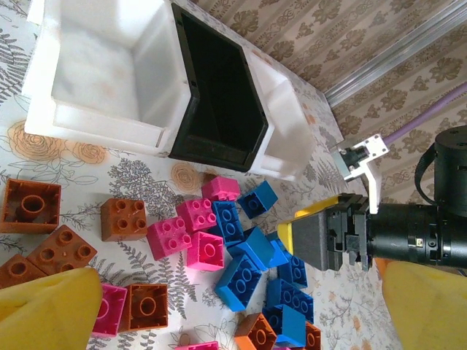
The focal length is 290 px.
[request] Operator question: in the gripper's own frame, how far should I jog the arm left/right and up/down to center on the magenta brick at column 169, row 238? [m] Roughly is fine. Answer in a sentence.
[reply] To center the magenta brick at column 169, row 238 on the tool axis, the gripper moves 0.06 m to the left and 0.09 m down.
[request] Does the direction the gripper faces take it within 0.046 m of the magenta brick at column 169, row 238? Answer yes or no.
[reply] No.
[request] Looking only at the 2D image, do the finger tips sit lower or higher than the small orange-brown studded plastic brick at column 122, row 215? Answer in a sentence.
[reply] In the 2D image, the finger tips appear lower than the small orange-brown studded plastic brick at column 122, row 215.
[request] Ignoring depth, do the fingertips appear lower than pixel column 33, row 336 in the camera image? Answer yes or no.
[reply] No.
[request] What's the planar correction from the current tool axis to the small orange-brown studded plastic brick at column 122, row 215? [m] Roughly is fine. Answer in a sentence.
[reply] Go 0.10 m to the left and 0.06 m down.
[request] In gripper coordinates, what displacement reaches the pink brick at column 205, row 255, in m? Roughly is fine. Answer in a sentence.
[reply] In the tool frame, the offset from the fingertips to the pink brick at column 205, row 255 is 0.03 m to the left, 0.12 m down and 0.14 m forward.
